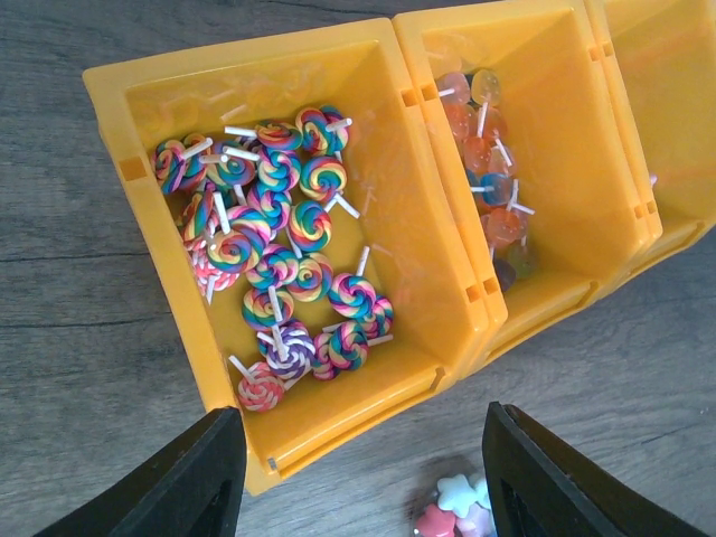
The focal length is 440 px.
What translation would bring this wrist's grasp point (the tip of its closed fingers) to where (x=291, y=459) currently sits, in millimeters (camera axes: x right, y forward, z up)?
(-33, 103, -50)

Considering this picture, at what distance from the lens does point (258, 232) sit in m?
0.216

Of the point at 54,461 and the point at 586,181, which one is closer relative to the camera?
the point at 54,461

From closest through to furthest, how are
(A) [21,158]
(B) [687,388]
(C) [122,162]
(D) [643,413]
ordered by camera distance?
(C) [122,162], (A) [21,158], (D) [643,413], (B) [687,388]

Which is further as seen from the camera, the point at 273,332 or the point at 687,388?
the point at 687,388

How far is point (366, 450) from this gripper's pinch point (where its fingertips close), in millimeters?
176

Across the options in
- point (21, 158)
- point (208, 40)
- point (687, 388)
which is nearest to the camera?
point (21, 158)

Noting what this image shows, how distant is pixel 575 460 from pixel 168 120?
188 millimetres

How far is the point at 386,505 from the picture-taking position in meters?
0.262

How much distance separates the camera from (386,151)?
0.672 ft

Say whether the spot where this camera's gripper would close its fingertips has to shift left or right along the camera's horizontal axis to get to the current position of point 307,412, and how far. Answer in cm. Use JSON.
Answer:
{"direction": "left", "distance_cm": 2.8}

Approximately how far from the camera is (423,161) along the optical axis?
0.187 metres

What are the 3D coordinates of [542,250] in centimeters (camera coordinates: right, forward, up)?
(12.3, 29.9, 1.5)

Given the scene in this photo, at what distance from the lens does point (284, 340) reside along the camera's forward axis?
225 mm

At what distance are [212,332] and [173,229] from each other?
0.122 feet

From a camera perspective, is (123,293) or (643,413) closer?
(123,293)

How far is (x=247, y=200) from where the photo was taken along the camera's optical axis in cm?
21.9

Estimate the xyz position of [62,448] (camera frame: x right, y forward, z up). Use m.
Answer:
(-0.137, 0.197, -0.080)

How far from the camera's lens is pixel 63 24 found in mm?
202

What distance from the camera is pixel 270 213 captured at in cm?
22.4

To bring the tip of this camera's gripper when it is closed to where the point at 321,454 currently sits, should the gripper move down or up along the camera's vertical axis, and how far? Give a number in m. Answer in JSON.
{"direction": "down", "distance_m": 0.052}

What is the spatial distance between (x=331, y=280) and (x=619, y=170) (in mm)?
168

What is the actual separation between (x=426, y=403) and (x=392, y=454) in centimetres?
3.7

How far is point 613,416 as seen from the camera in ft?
1.120

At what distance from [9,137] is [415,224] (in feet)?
0.610

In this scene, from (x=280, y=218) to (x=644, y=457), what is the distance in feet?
1.154

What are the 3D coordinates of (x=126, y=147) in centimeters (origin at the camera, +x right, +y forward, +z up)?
(-7.6, 14.1, 4.1)
